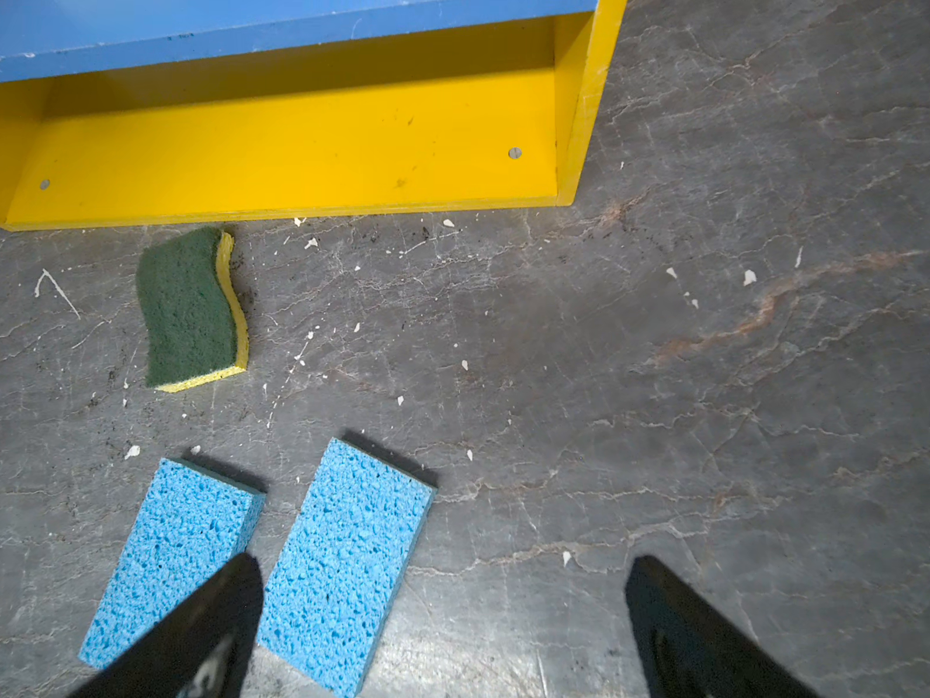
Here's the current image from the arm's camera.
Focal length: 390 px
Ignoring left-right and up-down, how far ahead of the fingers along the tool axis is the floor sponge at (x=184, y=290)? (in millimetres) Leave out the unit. 217
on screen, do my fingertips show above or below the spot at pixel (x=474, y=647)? above
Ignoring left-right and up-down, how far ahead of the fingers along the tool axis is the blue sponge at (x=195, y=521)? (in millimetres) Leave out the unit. 119
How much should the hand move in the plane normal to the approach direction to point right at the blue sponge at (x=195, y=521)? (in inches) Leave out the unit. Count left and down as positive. (6.6, 4.8)
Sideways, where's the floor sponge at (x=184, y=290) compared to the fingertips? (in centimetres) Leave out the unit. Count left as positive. 20.1
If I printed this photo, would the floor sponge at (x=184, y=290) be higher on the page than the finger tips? yes
